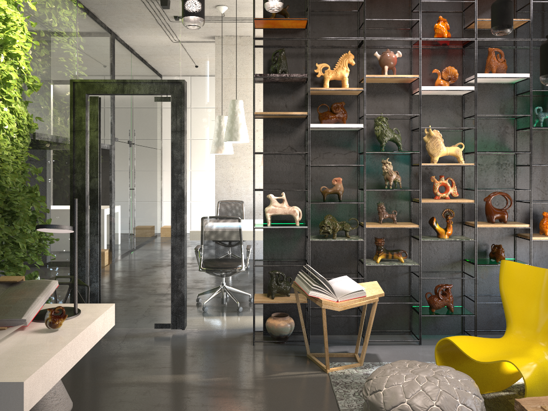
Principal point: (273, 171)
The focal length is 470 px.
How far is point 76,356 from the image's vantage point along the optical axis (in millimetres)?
2119

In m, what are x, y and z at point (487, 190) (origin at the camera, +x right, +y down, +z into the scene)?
(1.91, 0.17, 4.23)

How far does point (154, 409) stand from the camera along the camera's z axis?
3100mm

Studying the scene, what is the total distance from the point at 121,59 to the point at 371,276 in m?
3.16

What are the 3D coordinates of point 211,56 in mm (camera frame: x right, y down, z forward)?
(-604, -1102, 4545)

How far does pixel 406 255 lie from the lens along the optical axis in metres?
4.34

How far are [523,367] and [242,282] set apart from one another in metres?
2.51

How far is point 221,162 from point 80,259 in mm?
1639

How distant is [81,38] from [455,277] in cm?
424

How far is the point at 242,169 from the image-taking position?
4549mm

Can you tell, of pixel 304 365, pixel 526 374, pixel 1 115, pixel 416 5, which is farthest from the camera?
pixel 416 5

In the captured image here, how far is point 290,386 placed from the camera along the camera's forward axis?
3.43 metres

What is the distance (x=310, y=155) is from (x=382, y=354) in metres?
1.86

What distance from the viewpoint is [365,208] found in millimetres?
4221

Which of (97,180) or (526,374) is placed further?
(97,180)

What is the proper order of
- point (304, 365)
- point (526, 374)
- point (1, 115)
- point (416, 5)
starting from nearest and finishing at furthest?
point (526, 374)
point (304, 365)
point (1, 115)
point (416, 5)

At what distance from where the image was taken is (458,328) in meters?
4.51

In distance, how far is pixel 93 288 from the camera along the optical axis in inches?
178

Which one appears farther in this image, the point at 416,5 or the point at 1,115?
the point at 416,5

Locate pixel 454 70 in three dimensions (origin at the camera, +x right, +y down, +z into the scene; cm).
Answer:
(166, -93, 436)

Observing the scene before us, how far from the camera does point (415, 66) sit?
14.8ft

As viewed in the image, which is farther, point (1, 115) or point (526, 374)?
point (1, 115)

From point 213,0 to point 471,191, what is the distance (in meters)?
3.07
